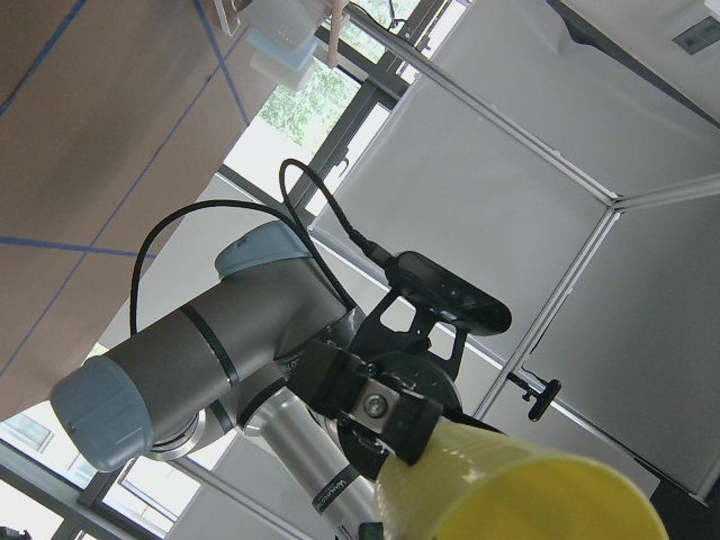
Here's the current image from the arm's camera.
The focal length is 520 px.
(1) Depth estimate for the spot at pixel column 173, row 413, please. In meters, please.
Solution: 0.402 m.
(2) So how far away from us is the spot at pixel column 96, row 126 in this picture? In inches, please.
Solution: 26.9 in.
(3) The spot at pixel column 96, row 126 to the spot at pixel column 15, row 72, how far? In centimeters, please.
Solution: 18.9 cm.
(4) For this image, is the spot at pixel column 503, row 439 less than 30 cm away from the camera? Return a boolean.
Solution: True
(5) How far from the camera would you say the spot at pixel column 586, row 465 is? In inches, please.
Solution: 5.2 in.
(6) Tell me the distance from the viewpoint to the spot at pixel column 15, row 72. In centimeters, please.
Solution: 49.4 cm.
